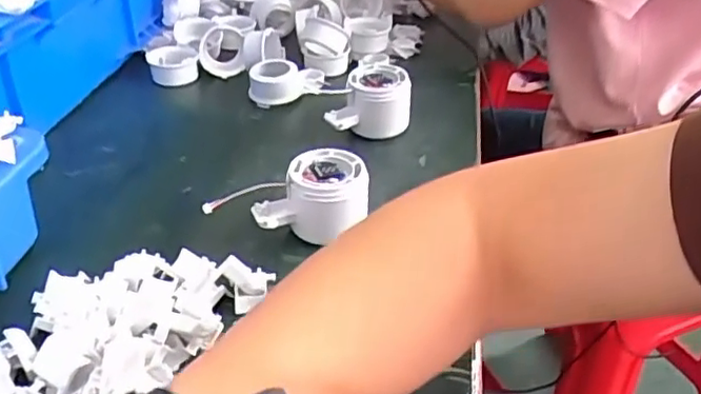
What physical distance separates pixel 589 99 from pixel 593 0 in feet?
0.399

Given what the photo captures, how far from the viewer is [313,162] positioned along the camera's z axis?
479 millimetres

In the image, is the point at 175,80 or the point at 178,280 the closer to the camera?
the point at 178,280

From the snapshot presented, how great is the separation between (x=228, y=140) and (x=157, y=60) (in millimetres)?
127

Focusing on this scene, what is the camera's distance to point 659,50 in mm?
743

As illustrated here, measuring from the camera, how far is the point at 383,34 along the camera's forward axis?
764 millimetres

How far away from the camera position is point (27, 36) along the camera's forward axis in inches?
21.22

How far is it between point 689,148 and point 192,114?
1.707 feet

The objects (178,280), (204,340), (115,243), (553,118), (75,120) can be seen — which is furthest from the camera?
(553,118)

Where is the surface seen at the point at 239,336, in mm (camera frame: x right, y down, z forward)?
(-48, 60, 281)

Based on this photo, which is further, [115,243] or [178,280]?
[115,243]

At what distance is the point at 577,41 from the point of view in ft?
2.275

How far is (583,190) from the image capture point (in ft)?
0.901

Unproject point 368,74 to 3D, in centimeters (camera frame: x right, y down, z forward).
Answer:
(1.7, -11.4, 60.7)

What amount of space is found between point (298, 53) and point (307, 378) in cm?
53.0

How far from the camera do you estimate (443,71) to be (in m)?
0.781

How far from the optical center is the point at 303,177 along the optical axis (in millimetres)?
458

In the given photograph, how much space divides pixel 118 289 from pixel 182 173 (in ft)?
0.512

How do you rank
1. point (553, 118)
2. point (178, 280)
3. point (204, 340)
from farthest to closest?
point (553, 118)
point (178, 280)
point (204, 340)

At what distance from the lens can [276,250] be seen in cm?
47.0

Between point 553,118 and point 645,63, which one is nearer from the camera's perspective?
point 645,63

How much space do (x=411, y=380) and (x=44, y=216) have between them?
393mm

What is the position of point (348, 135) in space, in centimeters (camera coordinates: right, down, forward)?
(-0.1, -5.7, 60.2)
